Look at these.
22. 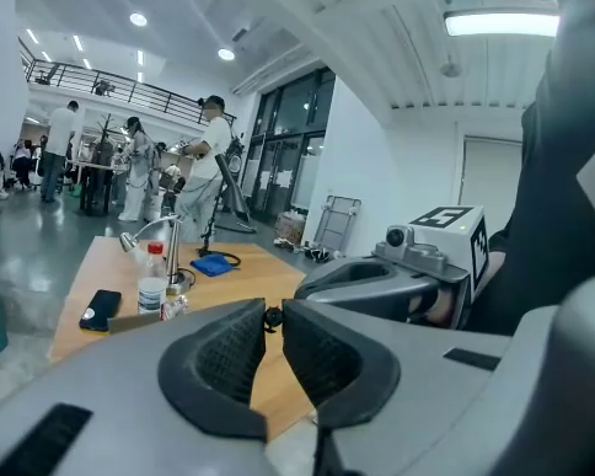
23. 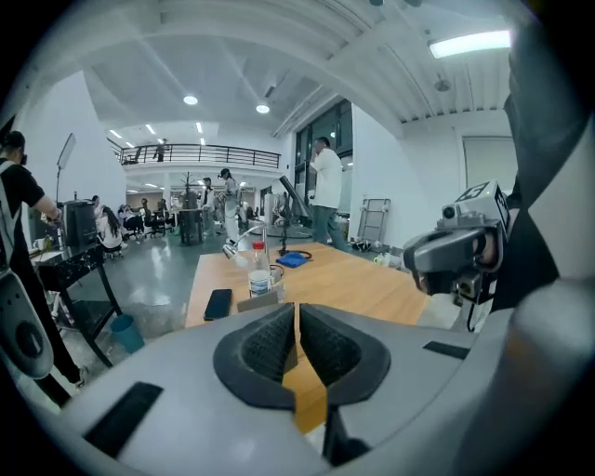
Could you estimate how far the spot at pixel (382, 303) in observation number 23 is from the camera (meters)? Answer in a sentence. I'd say 0.45 meters.
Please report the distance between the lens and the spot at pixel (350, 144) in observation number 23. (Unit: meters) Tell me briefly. 3.53 meters from the camera.
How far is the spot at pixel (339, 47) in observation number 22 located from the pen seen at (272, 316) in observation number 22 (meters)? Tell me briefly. About 2.35 meters, straight-line.
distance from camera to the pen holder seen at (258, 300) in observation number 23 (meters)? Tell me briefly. About 0.24 meters.
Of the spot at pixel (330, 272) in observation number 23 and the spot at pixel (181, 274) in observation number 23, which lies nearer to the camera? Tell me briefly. The spot at pixel (330, 272) in observation number 23, I think.
